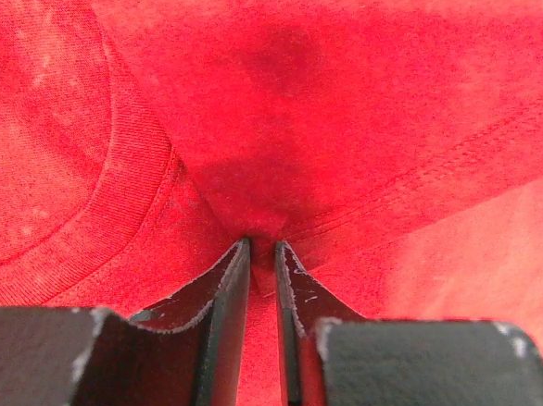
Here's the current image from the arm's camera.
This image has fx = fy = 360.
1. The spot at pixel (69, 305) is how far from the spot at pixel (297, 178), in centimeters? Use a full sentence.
The 3D distance between the spot at pixel (297, 178) and the spot at pixel (69, 305) comes to 9.8cm.
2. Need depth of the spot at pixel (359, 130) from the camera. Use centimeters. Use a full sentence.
The camera sees the spot at pixel (359, 130) at a depth of 13.2cm.
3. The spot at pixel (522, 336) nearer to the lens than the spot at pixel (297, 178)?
yes
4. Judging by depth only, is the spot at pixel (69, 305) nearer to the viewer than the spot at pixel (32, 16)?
no
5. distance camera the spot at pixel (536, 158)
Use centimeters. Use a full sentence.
The image puts the spot at pixel (536, 158) at a depth of 12.8cm.
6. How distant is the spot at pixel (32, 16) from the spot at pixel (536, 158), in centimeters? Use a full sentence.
The distance from the spot at pixel (536, 158) to the spot at pixel (32, 16) is 17.0cm.
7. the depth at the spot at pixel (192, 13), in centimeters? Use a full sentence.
From where the picture was taken, the spot at pixel (192, 13) is about 11.2cm away.
